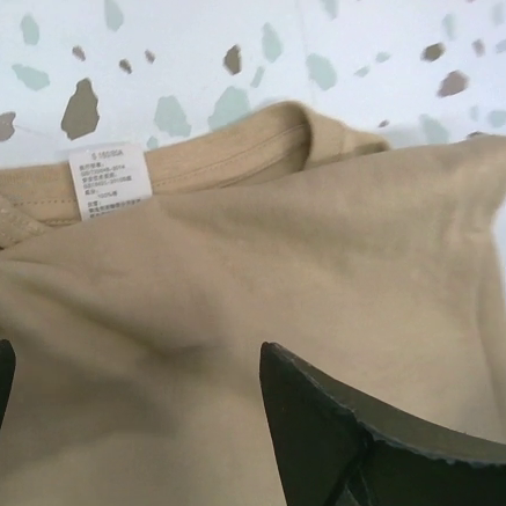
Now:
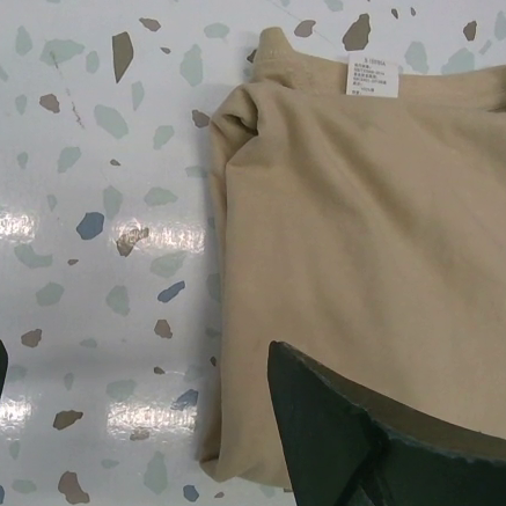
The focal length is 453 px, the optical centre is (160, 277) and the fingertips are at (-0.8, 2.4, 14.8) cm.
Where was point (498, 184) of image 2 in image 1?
[304, 262]
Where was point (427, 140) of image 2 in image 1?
[201, 242]
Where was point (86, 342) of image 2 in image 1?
out of view
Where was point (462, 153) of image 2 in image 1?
[249, 241]
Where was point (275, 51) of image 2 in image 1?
out of view
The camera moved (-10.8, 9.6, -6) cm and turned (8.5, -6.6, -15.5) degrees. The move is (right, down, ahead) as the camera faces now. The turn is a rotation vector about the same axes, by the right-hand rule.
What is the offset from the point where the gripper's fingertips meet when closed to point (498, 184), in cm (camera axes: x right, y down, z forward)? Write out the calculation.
Same point in image 1: (304, 262)
Lens distortion: small
Corrected for the turn = (304, 262) rotated by (-8.5, 6.6, 15.5) degrees = (355, 378)
Shift in y = 378 - 184 = 194 px
Pixels from centre = 378 - 277 = 101 px
Depth = (focal length * move down - pixels from centre * move ahead) / shift = (453 * 9.6 - 101 * (-6)) / 194 = (4348.8 - (-606)) / 194 = 4954.8 / 194 = 25.5 cm
Right of the camera: about 19.3 cm
Down from the camera: about -5.3 cm
From the fingertips = (right, down, depth) - fingertips = (19.3, -5.3, 25.5) - (-0.8, 2.4, 14.8) = (20.1, -7.7, 10.7) cm
If I closed now, would that point be between the fingertips? no
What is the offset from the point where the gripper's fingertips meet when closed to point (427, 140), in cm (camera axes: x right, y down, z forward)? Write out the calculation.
Same point in image 1: (201, 242)
Lens distortion: small
Corrected for the turn = (201, 242) rotated by (-8.5, 6.6, 15.5) degrees = (253, 328)
Shift in y = 328 - 140 = 188 px
Pixels from centre = 328 - 277 = 51 px
Depth = (focal length * move down - pixels from centre * move ahead) / shift = (453 * 9.6 - 51 * (-6)) / 188 = (4348.8 - (-306)) / 188 = 4654.8 / 188 = 24.8 cm
Right of the camera: about 14.8 cm
Down from the camera: about -7.6 cm
From the fingertips = (right, down, depth) - fingertips = (14.8, -7.6, 24.8) - (-0.8, 2.4, 14.8) = (15.6, -10.0, 10.0) cm
If I closed now, would that point be between the fingertips? no
